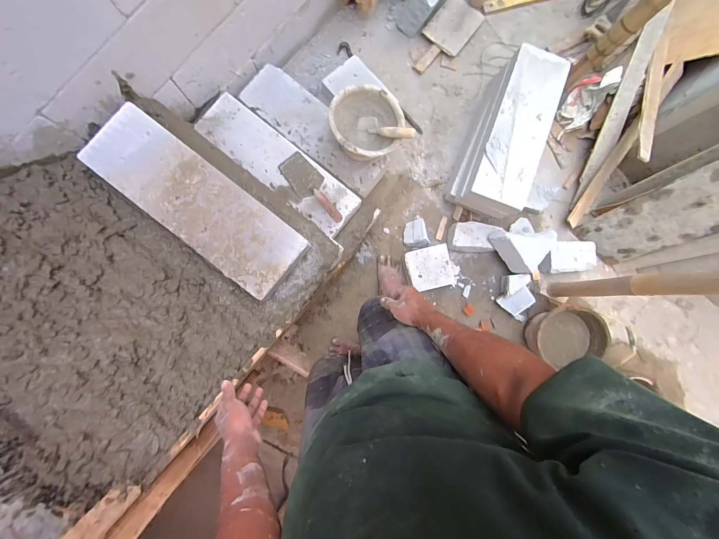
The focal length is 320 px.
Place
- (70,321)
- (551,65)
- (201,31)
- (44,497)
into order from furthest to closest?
(551,65) → (201,31) → (70,321) → (44,497)

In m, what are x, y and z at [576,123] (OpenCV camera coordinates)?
(1.064, -0.713, 1.547)

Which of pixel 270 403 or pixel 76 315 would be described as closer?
pixel 76 315

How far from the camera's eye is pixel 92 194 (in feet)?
2.885

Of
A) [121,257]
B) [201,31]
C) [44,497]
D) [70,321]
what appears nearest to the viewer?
[44,497]

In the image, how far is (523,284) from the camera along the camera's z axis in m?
1.379

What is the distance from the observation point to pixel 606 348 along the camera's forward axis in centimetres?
129.4

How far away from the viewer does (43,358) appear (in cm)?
62.4

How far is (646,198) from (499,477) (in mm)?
1460

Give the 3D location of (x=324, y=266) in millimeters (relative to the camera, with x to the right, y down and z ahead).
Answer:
(-104, -8, 941)

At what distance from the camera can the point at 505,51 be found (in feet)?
5.116

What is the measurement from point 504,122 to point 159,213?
1209 mm

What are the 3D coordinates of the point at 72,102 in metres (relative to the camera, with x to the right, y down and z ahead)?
(-0.739, -0.431, 0.816)

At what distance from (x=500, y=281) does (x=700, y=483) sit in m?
1.369

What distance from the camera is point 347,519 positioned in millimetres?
298

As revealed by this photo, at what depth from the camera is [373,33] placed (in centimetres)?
153.6

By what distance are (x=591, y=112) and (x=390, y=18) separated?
1.069 metres

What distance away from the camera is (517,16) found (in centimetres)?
162.1

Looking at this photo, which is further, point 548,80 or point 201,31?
point 548,80

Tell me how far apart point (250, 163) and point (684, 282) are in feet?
4.456

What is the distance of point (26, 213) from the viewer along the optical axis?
0.769 metres

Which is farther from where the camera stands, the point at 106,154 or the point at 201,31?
the point at 201,31

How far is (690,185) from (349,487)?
1.485 meters
